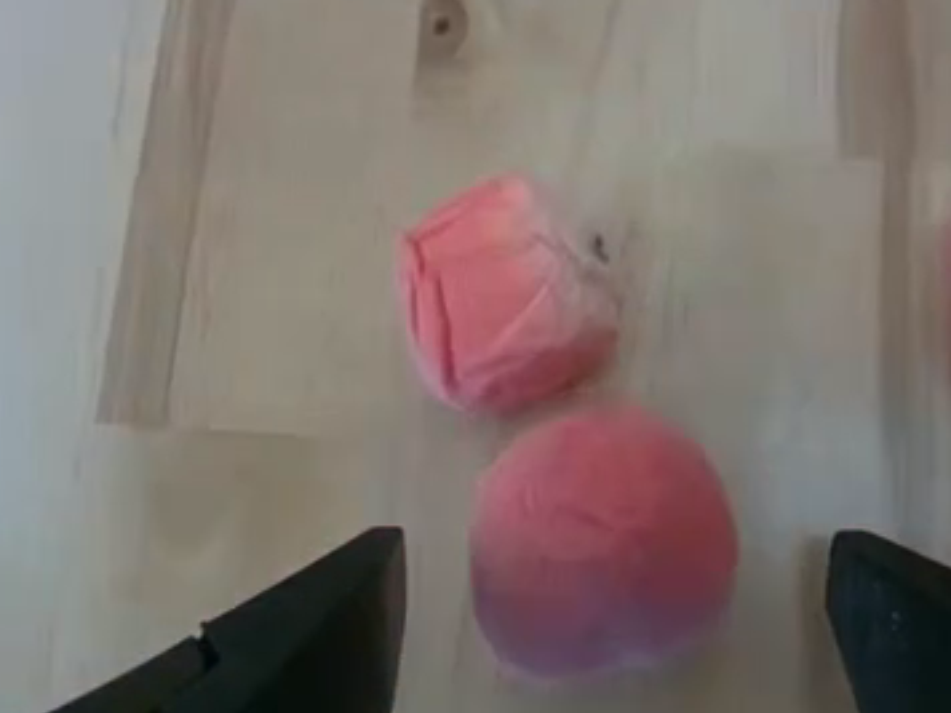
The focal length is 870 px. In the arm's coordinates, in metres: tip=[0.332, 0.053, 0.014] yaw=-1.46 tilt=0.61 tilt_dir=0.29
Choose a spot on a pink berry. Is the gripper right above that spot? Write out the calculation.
Pink berry: at (602, 527)
Where the gripper would land: (622, 566)
Offset right in the picture: about -0.002 m
Offset up in the picture: about 0.003 m
Picture right, in the arm's axes = (cos(yaw), sin(yaw)) = (cos(-1.46), sin(-1.46)) = (0.111, -0.994)
Picture up, in the arm's axes = (-sin(yaw), cos(yaw)) = (0.994, 0.111)
Move = offset right * picture right + offset up * picture up = -0.002 * (0.111, -0.994) + 0.003 * (0.994, 0.111) = (0.003, 0.002) m
Goal = tip + move = (0.332, 0.053) + (0.003, 0.002) = (0.335, 0.055) m
Length of the move = sqrt(0.003^2 + 0.002^2) = 0.004 m
Lined up (within 0.02 m)? 0.004 < 0.02, so yes
